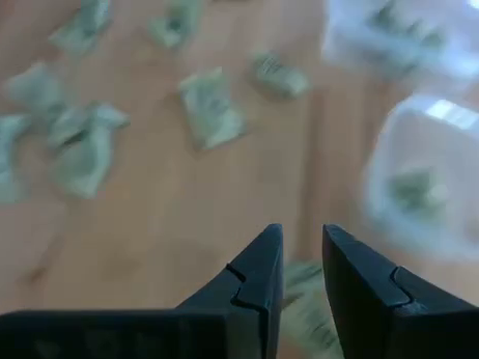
Question: Of the pale-green packet @ [76, 36] or the green packet @ [216, 120], which would a left-moving sweep hit last?
Answer: The pale-green packet

Question: To push the pale-green packet @ [76, 36] off the farther of the photo's left and right edges, which side of it do I poke, right or left?
Answer: Left

